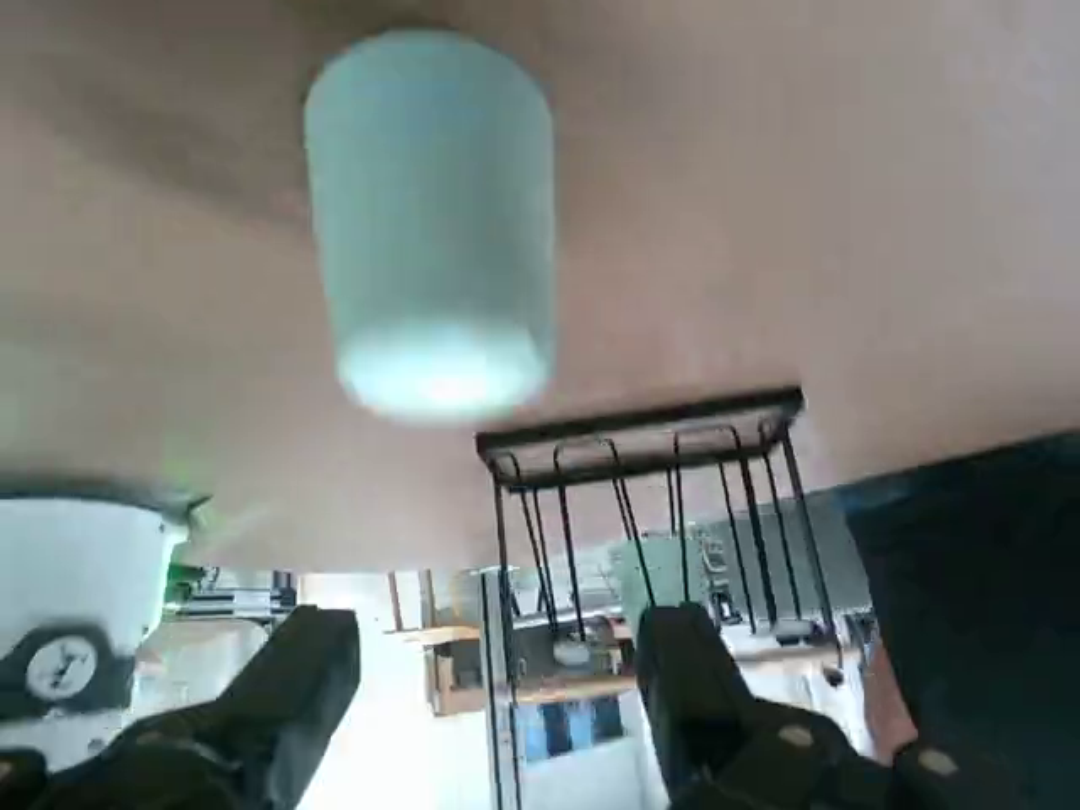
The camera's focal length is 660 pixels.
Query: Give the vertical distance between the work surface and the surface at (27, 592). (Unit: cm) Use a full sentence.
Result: The surface at (27, 592) is 7.5 centimeters above the work surface.
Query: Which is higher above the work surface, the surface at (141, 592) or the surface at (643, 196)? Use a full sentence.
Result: Of the surface at (141, 592) and the surface at (643, 196), the surface at (141, 592) is higher.
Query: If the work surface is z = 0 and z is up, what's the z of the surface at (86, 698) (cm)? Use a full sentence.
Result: Relative to the work surface, the height of the surface at (86, 698) is 14.2 centimeters.
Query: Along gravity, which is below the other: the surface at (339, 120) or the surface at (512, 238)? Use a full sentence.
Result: The one that's lower is the surface at (339, 120).
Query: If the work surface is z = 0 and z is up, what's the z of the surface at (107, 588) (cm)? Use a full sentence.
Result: Measured up from the work surface, the surface at (107, 588) is at 7.2 centimeters.
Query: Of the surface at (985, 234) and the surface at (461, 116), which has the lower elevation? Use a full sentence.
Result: Of the surface at (985, 234) and the surface at (461, 116), the surface at (985, 234) is lower.
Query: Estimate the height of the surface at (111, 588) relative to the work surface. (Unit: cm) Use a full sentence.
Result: Relative to the work surface, the height of the surface at (111, 588) is 7.2 centimeters.
